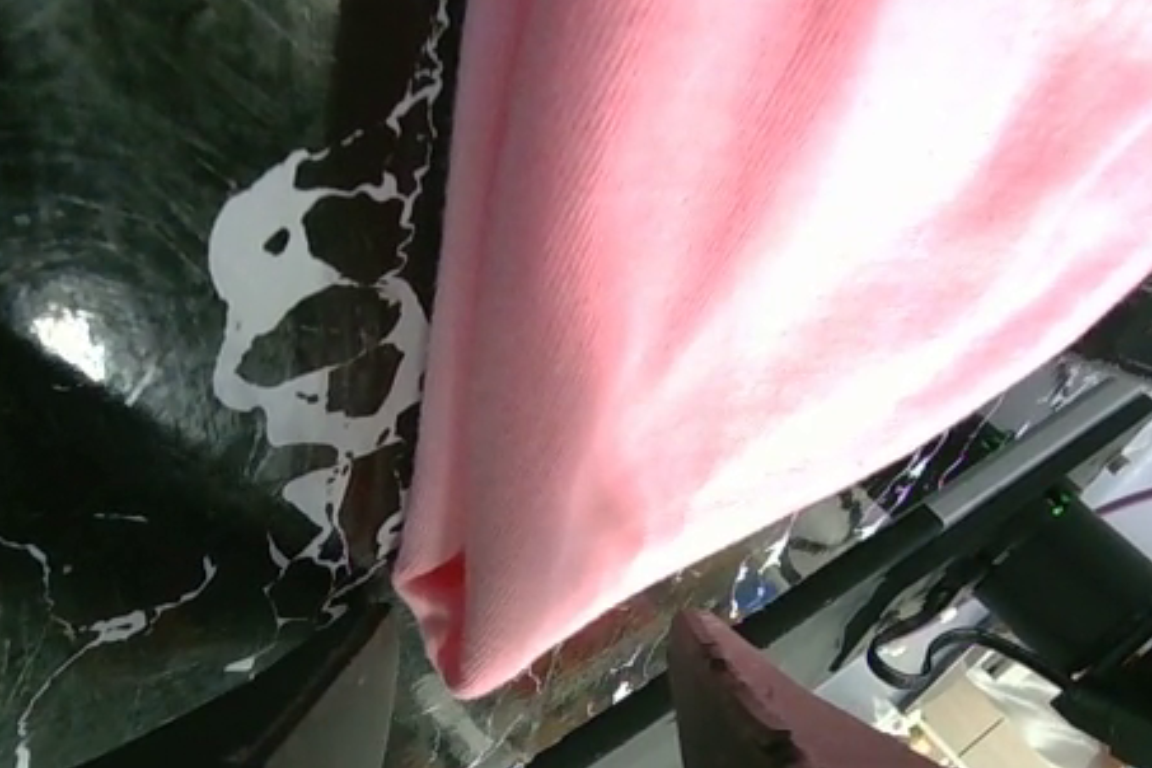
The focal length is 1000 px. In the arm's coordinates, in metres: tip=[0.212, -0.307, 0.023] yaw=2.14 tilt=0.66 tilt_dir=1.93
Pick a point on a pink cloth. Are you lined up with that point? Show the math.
Pink cloth: at (817, 148)
Going straight down, the gripper lands at: (467, 556)
Error right in the image ≈ 0.035 m
Error up in the image ≈ 0.071 m
Image right, in the arm's axes = (cos(yaw), sin(yaw)) = (cos(2.14), sin(2.14)) = (-0.539, 0.842)
Image up, in the arm's axes = (-sin(yaw), cos(yaw)) = (-0.842, -0.539)
Move = error right * image right + error up * image up = 0.035 * (-0.539, 0.842) + 0.071 * (-0.842, -0.539) = (-0.079, -0.009) m
Goal = tip + move = (0.212, -0.307) + (-0.079, -0.009) = (0.133, -0.316) m
Length of the move = sqrt((-0.079)^2 + (-0.009)^2) = 0.080 m
Lined up (within 0.02 m)? 0.080 >= 0.02, so no
